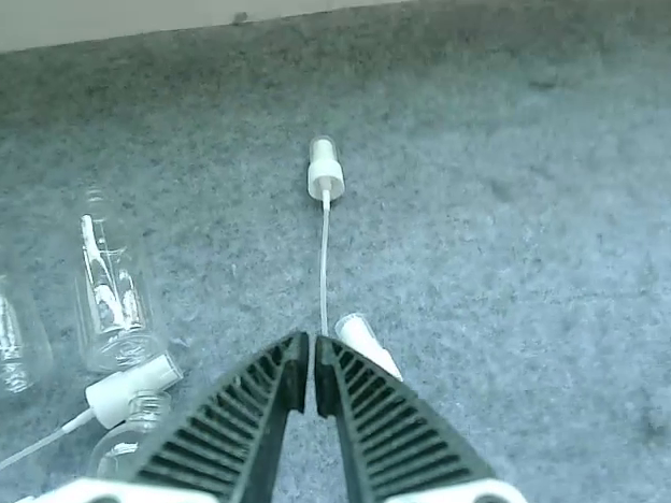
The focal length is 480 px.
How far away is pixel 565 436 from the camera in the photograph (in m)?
0.234

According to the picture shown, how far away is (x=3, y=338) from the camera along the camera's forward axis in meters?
0.264

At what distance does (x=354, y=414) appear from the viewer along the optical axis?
9.6cm

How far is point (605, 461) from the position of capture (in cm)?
22.8

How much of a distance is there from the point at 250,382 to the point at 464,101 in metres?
0.310

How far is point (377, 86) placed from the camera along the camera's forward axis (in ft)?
1.208

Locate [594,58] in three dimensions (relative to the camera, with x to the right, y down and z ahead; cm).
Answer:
(20.4, -15.2, 38.0)

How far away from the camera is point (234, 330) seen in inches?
10.44

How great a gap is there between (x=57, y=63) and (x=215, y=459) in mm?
405

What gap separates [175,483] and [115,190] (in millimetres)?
277

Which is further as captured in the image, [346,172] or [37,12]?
[37,12]

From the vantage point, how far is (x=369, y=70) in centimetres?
37.7

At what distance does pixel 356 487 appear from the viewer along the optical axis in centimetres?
8.2

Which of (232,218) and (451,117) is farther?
(451,117)

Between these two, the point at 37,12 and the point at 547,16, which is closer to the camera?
the point at 37,12

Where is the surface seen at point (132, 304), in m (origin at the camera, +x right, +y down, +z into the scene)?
(-0.114, 0.030, 0.275)

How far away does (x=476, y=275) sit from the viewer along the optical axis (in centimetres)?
28.1

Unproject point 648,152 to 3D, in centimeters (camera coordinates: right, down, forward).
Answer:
(21.3, -6.8, 32.7)

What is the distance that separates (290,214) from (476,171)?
12.8 centimetres

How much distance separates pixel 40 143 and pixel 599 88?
406 mm

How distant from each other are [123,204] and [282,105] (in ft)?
0.433

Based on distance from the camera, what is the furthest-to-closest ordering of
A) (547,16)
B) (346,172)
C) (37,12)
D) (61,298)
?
1. (547,16)
2. (37,12)
3. (346,172)
4. (61,298)

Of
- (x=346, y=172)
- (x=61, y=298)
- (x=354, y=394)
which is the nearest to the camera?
(x=354, y=394)
